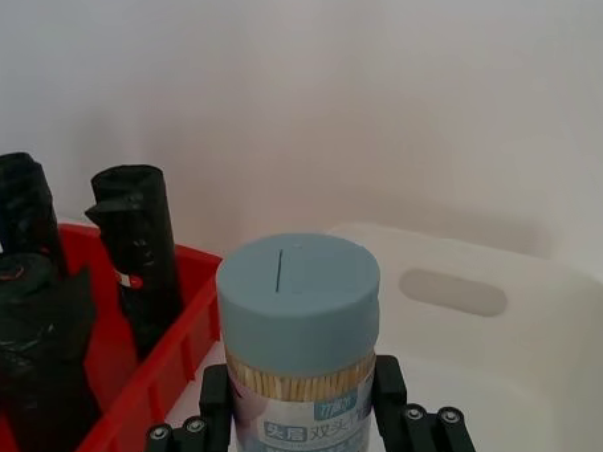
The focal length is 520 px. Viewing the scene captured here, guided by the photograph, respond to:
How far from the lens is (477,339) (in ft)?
1.308

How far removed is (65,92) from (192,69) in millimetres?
152

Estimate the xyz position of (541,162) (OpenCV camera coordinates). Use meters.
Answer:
(0.180, -0.048, 0.394)

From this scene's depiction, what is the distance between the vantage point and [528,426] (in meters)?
0.373

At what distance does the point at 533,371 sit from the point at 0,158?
1.362ft

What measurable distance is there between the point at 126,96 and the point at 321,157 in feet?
0.652

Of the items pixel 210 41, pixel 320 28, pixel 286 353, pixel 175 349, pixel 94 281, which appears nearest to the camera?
pixel 286 353

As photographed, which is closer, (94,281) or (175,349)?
(175,349)

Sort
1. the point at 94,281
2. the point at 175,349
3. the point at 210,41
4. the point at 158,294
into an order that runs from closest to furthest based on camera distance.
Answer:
the point at 175,349 < the point at 158,294 < the point at 210,41 < the point at 94,281

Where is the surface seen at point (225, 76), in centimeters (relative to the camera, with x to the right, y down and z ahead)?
(-6.5, -13.0, 44.7)

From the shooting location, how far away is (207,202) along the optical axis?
0.524 metres

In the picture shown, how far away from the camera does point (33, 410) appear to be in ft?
0.912

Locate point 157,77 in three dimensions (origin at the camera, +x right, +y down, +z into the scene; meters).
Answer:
(-0.132, -0.136, 0.471)

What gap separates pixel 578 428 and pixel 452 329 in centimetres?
10.5

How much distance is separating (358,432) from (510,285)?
261mm

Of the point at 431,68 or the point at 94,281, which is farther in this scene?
the point at 94,281

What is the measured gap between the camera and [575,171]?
38.8 cm

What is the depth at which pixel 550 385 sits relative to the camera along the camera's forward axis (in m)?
0.379

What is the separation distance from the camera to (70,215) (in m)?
0.604

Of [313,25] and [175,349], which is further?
[313,25]

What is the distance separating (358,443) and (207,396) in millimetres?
45

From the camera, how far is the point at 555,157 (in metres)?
0.388

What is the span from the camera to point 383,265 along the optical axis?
0.399 metres
